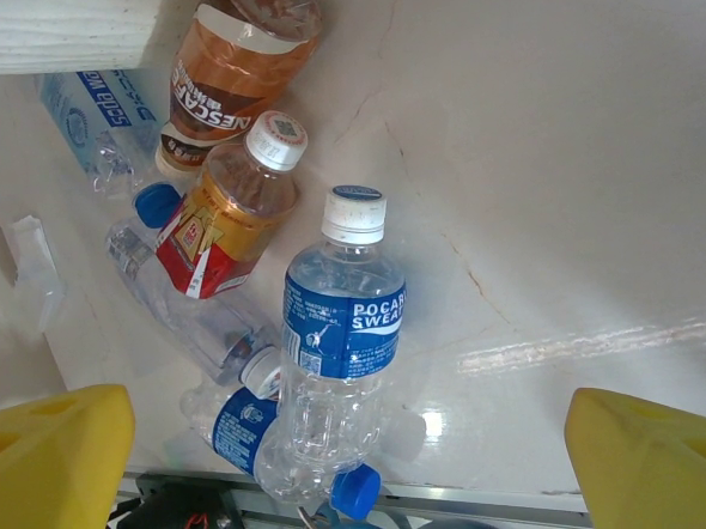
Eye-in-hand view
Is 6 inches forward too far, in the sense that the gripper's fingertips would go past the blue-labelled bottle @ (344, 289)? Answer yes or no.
Yes.

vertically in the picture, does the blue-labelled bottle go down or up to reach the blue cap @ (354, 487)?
Down.

